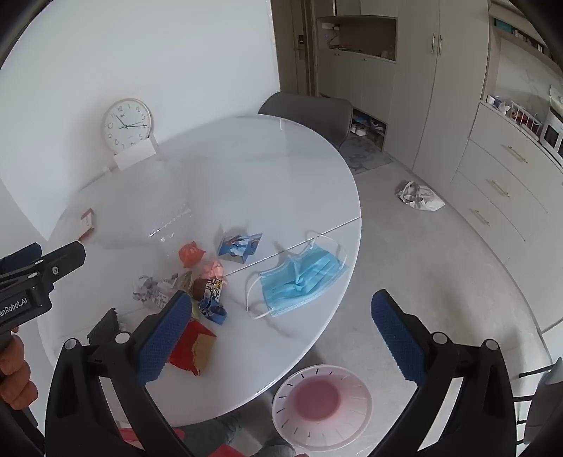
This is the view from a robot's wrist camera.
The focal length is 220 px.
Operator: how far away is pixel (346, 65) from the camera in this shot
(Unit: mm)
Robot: 1676
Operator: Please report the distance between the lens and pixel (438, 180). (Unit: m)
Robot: 1.413
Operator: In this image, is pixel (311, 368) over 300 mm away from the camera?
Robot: yes
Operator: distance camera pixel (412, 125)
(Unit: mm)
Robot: 1409
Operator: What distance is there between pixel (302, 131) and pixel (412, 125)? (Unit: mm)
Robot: 1318
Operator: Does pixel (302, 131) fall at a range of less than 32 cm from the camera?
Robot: no
